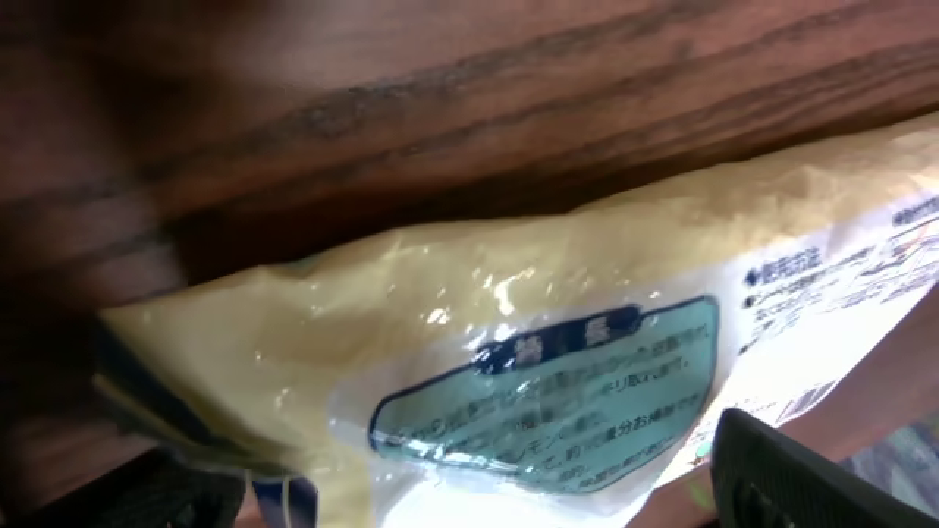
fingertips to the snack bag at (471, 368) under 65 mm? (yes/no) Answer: yes
